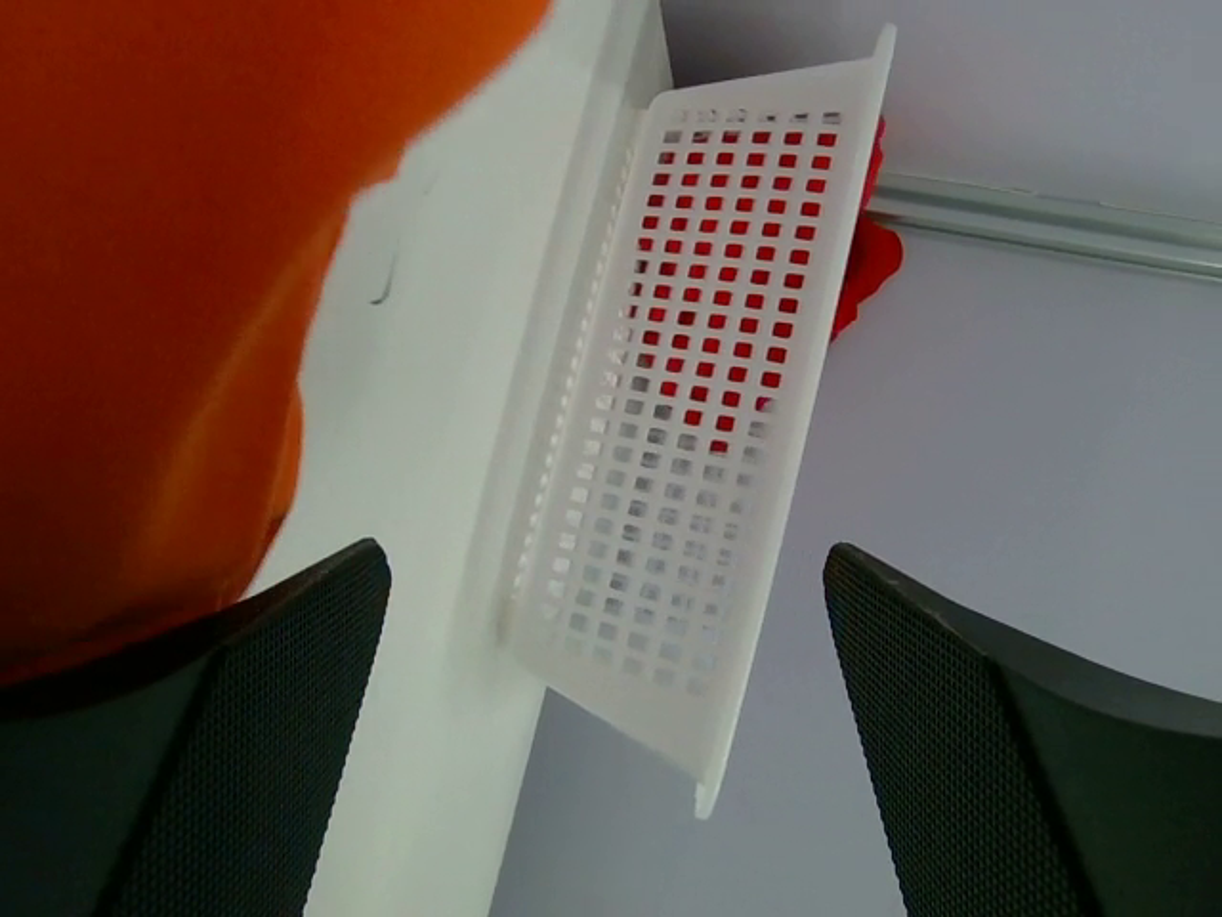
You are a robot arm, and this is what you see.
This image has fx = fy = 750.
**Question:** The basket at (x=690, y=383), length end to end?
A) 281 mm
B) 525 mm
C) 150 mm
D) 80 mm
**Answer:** A

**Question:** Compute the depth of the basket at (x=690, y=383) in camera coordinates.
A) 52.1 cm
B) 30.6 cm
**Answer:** B

